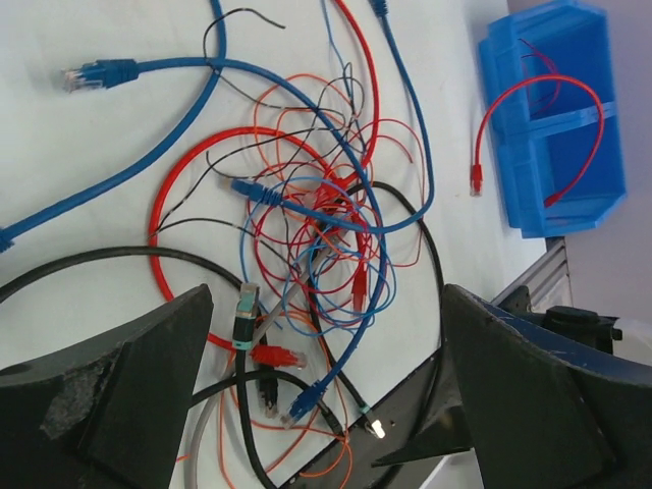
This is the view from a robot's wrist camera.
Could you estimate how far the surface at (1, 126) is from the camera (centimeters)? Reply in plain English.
The camera is separated from the surface at (1, 126) by 20.8 centimeters.
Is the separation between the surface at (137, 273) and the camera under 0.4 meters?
Yep
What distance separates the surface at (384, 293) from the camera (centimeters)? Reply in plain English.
The z-distance from the camera to the surface at (384, 293) is 41.3 centimeters.
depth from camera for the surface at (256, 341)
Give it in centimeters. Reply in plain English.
The estimated depth of the surface at (256, 341) from the camera is 28.9 centimeters.
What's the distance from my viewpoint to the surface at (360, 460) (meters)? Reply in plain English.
In this image, the depth of the surface at (360, 460) is roughly 0.378 meters.
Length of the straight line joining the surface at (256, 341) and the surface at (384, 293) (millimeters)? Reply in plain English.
The distance separating the surface at (256, 341) and the surface at (384, 293) is roughly 167 millimeters.
